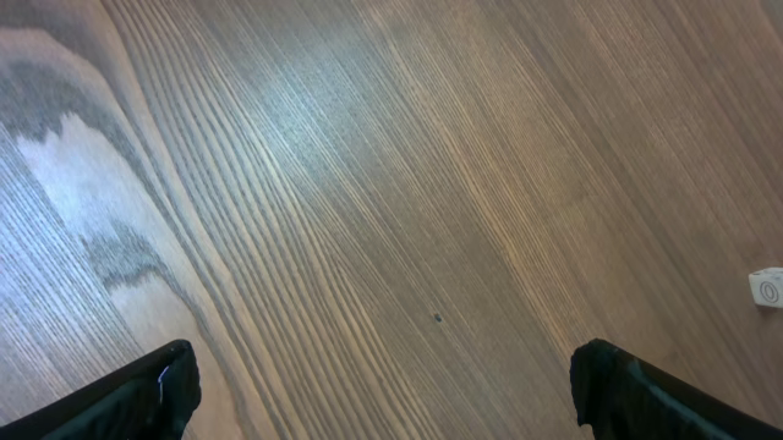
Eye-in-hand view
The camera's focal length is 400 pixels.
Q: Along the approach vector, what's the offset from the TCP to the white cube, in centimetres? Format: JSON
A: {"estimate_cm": 23.3}
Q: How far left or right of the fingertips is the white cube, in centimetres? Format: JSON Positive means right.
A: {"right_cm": 34.6}
